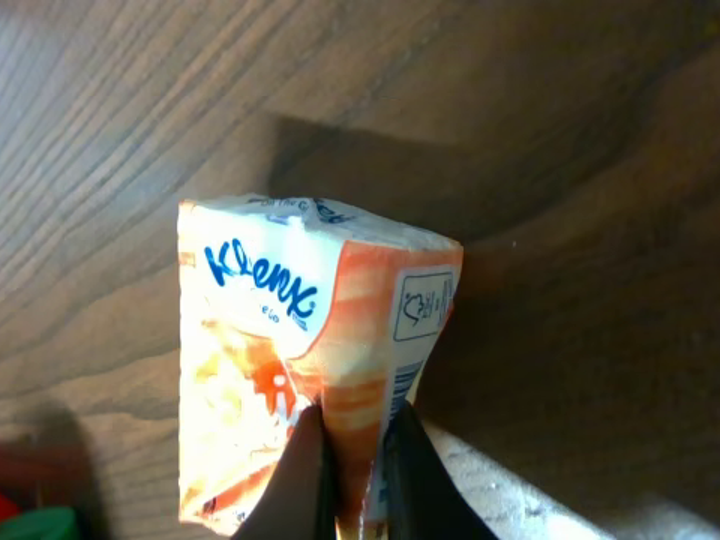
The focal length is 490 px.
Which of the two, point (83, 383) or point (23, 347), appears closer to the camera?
point (83, 383)

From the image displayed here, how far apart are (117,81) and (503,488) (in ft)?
0.496

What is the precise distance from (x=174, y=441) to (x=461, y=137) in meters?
0.128

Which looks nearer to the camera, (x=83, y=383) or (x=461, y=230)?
(x=461, y=230)

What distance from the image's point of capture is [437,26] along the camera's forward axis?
9.2 centimetres

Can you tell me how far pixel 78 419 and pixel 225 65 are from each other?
15.0 centimetres

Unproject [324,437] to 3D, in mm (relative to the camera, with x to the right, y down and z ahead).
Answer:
(-6, 28, 80)

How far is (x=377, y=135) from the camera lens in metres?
0.101

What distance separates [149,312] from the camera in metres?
0.152

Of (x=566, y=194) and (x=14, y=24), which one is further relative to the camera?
(x=14, y=24)

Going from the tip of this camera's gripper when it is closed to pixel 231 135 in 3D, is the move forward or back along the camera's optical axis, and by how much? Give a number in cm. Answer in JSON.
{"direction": "forward", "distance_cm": 2.8}

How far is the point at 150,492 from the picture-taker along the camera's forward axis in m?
0.167

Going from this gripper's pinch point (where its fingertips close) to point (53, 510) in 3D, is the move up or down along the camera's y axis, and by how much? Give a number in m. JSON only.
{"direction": "down", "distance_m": 0.067}

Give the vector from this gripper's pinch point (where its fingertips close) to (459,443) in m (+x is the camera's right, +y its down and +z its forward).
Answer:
(0.023, 0.001, 0.006)

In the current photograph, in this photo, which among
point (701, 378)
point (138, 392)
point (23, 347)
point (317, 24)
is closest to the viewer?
point (701, 378)

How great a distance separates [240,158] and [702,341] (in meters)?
0.103

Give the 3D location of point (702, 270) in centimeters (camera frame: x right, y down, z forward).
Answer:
(5.3, 0.0, 7.5)

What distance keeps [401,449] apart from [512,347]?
0.031 metres

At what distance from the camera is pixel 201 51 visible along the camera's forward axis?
0.124 m

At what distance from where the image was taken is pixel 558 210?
0.279 ft

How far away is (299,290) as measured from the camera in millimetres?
77

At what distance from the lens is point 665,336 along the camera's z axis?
3.12 inches

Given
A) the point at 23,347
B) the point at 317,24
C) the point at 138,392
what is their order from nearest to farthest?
the point at 317,24
the point at 138,392
the point at 23,347

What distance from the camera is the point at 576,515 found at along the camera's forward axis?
0.091m

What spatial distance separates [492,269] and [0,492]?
282 mm

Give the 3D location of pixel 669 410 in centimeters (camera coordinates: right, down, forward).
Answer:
(5.1, 2.3, 8.0)

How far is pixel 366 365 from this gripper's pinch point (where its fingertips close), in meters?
0.026
